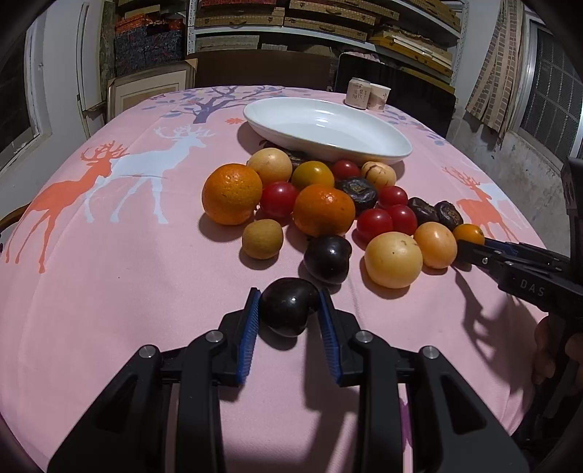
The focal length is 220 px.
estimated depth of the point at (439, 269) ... 164 mm.
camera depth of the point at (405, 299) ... 141 mm.
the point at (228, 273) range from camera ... 141 mm.
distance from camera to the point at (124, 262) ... 130 mm.
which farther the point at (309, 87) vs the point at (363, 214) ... The point at (309, 87).
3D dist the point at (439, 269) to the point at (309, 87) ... 1413 mm.
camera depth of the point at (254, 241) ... 139 mm.
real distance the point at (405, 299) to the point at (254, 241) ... 113 mm.
